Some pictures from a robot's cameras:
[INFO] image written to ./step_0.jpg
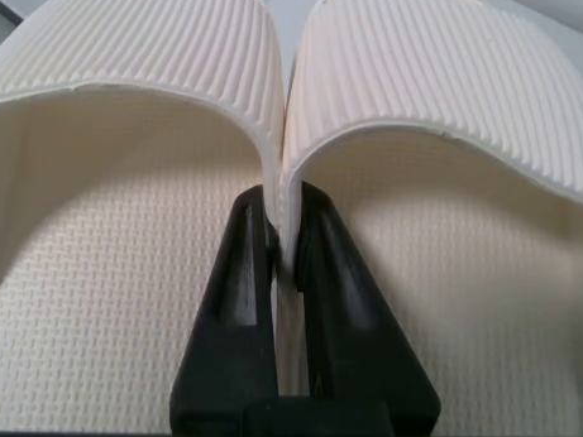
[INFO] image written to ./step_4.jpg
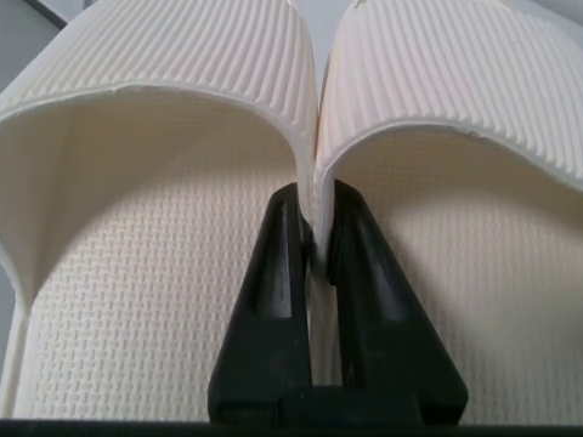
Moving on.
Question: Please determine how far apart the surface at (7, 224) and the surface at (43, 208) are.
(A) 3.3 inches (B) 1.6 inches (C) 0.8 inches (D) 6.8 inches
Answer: (C)

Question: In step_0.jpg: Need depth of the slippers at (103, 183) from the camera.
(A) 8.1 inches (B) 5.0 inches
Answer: (A)

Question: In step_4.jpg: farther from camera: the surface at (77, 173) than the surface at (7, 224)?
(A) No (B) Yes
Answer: (B)

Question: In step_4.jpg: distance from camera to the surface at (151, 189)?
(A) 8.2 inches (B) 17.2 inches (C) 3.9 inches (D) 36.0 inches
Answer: (A)

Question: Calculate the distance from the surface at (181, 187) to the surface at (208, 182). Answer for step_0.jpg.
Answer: 0.6 inches

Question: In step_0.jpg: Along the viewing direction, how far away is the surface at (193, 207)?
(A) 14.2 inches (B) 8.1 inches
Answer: (B)

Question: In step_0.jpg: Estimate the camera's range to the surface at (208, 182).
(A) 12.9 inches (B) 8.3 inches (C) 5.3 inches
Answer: (B)

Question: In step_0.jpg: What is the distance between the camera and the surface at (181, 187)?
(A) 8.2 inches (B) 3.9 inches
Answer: (A)

